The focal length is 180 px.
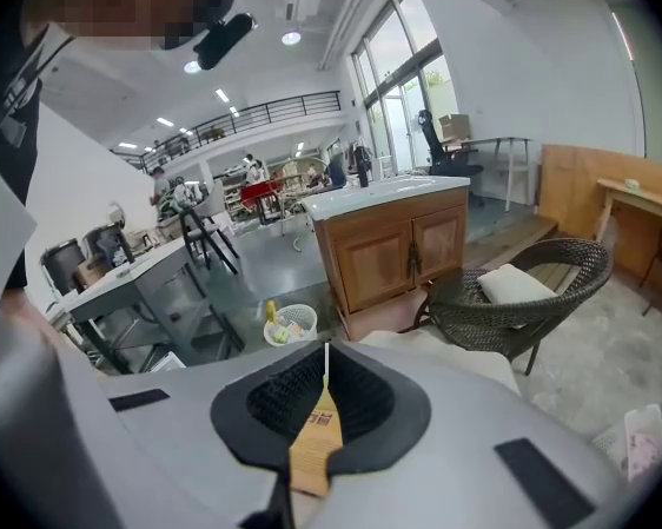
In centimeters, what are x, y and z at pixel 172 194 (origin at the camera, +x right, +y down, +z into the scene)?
(-185.5, -78.3, 156.6)

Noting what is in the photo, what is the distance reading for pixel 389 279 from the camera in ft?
2.077

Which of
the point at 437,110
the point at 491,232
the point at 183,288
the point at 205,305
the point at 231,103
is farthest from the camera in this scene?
the point at 231,103

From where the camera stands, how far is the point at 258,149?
5.370 m

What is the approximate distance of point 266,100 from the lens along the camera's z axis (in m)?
4.398

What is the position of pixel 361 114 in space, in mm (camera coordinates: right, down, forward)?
(964, -4674, 4466)

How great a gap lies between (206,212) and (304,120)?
229.22 inches

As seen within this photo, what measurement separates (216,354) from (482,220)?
7.351 ft

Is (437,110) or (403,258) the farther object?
(437,110)

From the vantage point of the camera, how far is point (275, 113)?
15.295 feet

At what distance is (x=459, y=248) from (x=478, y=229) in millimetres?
882

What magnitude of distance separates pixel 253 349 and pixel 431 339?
3.466ft

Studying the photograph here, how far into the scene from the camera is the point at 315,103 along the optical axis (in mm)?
4714

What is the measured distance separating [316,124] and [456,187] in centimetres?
646.3

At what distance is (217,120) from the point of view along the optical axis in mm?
4393

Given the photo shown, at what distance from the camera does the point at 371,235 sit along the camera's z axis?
54.3cm

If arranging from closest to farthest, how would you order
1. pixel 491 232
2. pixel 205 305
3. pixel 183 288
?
1. pixel 205 305
2. pixel 491 232
3. pixel 183 288

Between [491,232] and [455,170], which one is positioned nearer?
[491,232]

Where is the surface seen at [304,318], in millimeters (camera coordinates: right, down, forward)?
(-147, 304, 972)

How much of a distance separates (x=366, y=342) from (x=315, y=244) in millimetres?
1120

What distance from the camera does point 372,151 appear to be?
16.379 ft

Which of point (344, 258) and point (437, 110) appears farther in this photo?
point (437, 110)

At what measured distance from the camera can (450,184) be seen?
0.534 meters
